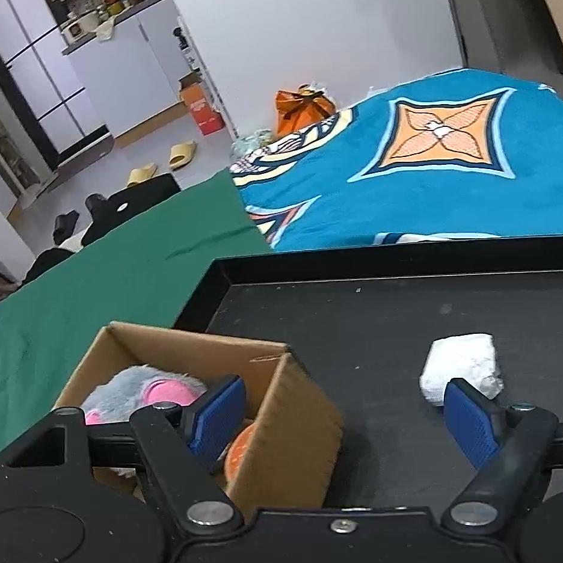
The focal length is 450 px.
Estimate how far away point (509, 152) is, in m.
0.434
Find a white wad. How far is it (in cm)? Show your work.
Position in the image: (461, 360)
Edges: (420, 375), (497, 363)
Size in the image = sqrt((497 - 420)^2 + (375 - 363)^2) = 78 px
Real size ≈ 4.6 cm
Distance = focal length * real size / size in the image = 450 * 4.6 / 78 = 26.5 cm
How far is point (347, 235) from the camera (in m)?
0.424
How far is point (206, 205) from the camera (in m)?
0.577
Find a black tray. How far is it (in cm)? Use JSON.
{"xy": [541, 313], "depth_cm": 28.4}
